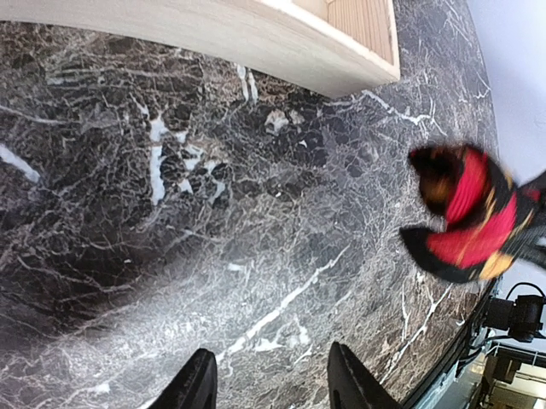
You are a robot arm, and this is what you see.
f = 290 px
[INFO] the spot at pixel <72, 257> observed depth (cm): 10.4
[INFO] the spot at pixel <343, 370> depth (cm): 7.3
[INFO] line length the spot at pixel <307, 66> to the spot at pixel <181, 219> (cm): 9.9
